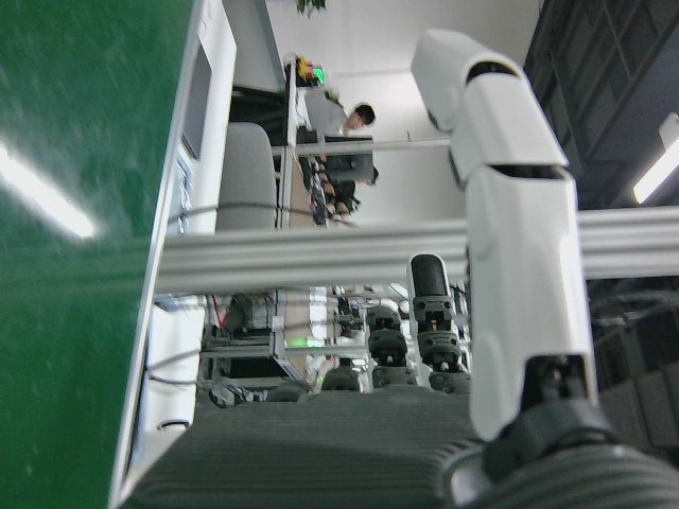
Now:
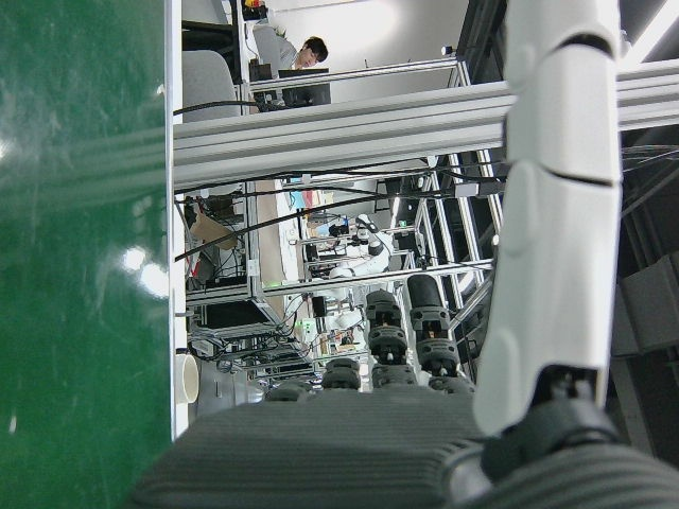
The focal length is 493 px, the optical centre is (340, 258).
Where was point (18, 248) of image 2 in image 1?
out of view
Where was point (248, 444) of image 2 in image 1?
on the gripper
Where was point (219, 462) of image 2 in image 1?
on the gripper
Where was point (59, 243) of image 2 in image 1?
out of view
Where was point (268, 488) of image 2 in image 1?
on the gripper
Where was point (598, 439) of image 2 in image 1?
on the gripper
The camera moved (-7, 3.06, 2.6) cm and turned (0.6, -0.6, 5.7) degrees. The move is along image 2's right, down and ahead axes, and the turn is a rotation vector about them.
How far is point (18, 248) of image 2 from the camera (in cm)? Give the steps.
Same point in image 1: out of view, so can't triangulate
Depth by eye ~ 17.4 cm
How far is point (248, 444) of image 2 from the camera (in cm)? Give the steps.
Same point in image 1: it moves with the camera, so can't triangulate
Depth by eye ~ 8.6 cm
